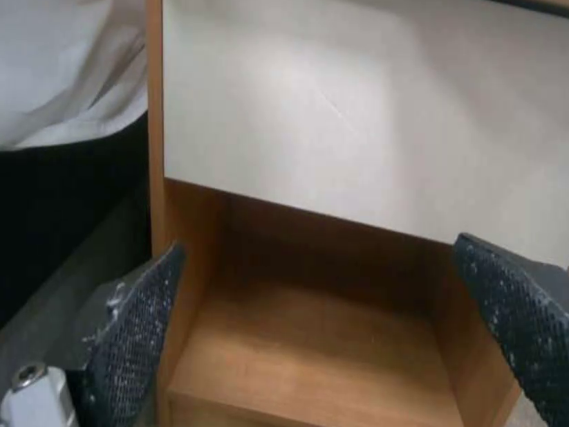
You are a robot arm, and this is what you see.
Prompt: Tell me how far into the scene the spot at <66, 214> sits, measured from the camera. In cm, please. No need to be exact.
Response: 34 cm.

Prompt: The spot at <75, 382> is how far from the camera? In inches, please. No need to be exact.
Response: 3 in.

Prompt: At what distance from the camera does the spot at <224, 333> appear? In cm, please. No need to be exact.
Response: 46 cm.

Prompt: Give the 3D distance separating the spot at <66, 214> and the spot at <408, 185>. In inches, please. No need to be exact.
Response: 13 in.

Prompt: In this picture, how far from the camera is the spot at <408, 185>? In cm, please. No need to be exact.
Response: 28 cm.

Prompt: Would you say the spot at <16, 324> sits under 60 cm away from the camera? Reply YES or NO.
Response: YES.

